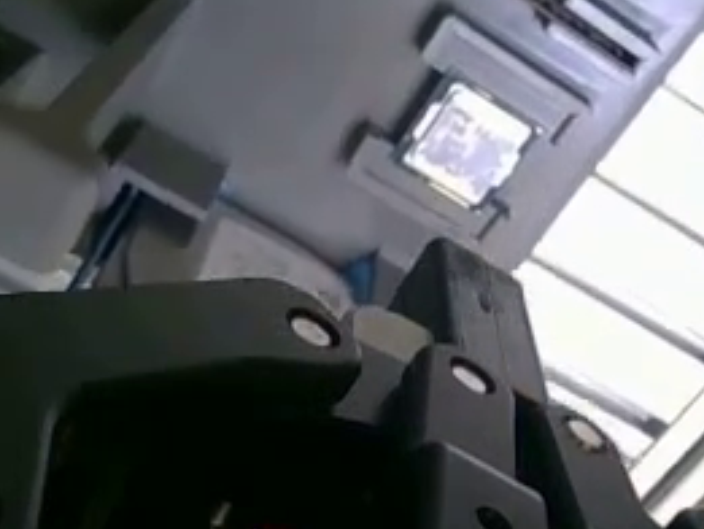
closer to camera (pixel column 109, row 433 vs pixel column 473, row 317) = Pixel column 109, row 433.
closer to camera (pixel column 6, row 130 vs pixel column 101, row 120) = Pixel column 6, row 130.
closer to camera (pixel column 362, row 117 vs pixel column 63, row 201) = Pixel column 63, row 201.
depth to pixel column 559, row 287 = 16 inches.
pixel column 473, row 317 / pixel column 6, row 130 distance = 5 inches.
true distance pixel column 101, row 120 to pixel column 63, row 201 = 2 inches.
